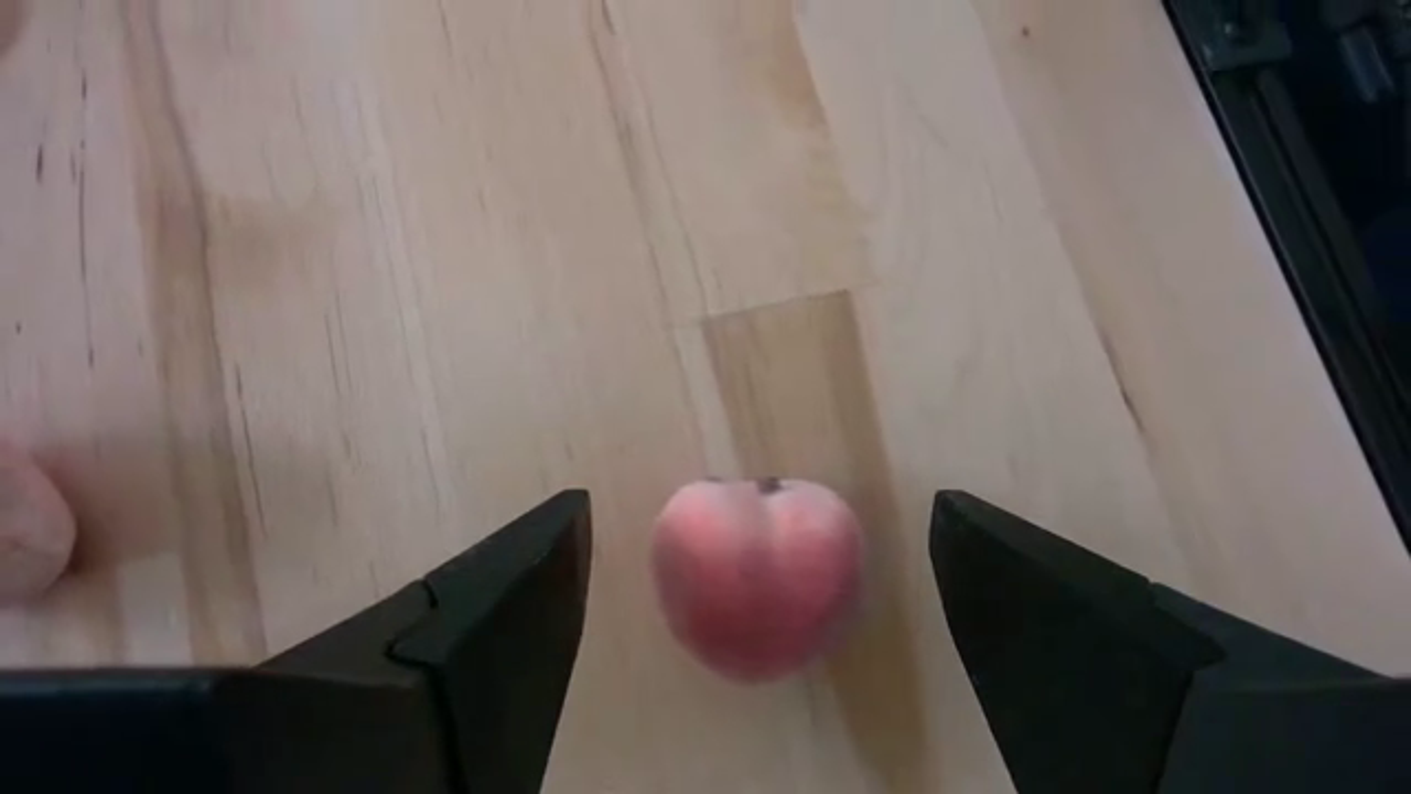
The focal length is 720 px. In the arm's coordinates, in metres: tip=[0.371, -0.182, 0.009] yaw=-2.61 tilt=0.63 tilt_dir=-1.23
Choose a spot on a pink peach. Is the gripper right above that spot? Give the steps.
Pink peach: at (757, 567)
Going straight down, the gripper lands at: (776, 528)
Error right in the image ≈ -0.004 m
Error up in the image ≈ -0.006 m
Image right, in the arm's axes = (cos(yaw), sin(yaw)) = (cos(-2.61), sin(-2.61)) = (-0.862, -0.507)
Image up, in the arm's axes = (-sin(yaw), cos(yaw)) = (0.507, -0.862)
Move = error right × image right + error up × image up = -0.004 × (-0.862, -0.507) + (-0.006) × (0.507, -0.862) = (0.000, 0.007) m
Target = tip + move = (0.371, -0.182) + (0.000, 0.007) = (0.371, -0.175) m
Length of the move = √(0.000² + 0.007²) = 0.007 m
Lined up (within 0.02 m)? 0.007 < 0.02, so yes
